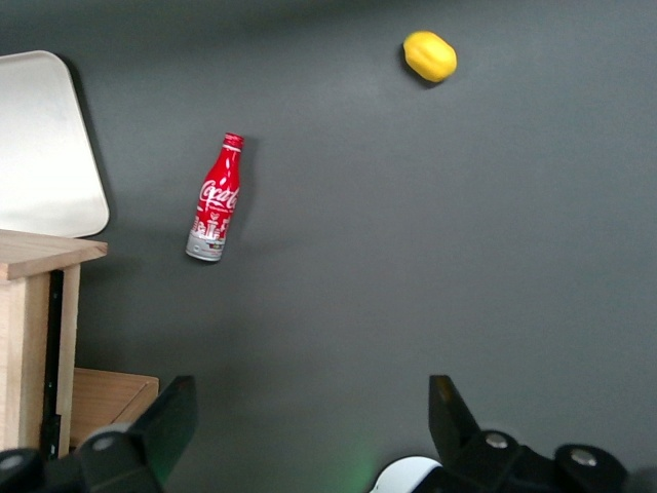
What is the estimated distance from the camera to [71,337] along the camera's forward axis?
1.417 ft

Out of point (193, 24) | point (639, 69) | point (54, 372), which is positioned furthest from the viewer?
point (639, 69)

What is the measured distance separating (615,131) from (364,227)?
1.400 ft

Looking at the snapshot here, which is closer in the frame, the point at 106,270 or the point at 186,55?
the point at 186,55

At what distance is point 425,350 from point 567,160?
386 mm

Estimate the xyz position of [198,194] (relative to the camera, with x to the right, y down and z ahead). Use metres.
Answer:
(-0.209, -0.081, 0.612)

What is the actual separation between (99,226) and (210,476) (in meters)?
0.48

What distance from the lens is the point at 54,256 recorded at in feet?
1.21

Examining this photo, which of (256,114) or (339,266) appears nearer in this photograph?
(256,114)

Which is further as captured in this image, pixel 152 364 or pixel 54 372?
pixel 152 364

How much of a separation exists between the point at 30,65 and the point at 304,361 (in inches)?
23.99

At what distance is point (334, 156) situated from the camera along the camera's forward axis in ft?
2.00

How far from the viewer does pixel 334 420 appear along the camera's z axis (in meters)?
0.69

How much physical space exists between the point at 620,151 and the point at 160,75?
0.72 meters

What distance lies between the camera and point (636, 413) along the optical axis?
72.3cm

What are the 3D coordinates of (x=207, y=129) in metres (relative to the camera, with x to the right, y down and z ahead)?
(-0.189, -0.177, 0.595)

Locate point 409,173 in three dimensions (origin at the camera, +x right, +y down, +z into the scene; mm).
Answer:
(119, -116, 620)

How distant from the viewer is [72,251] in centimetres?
39.5

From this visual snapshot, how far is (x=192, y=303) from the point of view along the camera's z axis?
25.46 inches

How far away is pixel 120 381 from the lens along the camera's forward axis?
64.2 centimetres

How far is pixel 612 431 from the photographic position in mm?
727

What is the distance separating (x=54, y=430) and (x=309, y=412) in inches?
14.93

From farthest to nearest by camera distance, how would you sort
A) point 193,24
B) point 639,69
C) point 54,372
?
point 639,69 → point 193,24 → point 54,372
